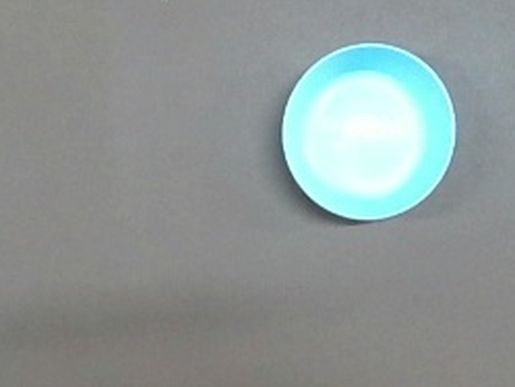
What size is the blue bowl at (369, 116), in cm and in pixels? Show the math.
True size: about 12.4 cm
Edges: (368, 44), (368, 220)
Apparent size = 220 - 44 = 176 px
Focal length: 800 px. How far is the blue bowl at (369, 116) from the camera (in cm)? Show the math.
Depth = focal length * true size / apparent size = 800 * 12.4 / 176 = 56.4 cm
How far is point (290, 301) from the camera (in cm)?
61.9
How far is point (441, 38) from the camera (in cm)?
58.2
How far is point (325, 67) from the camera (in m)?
0.566
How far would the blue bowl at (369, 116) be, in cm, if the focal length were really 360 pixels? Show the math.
Depth = focal length * true size / apparent size = 360 * 12.4 / 176 = 25.4 cm
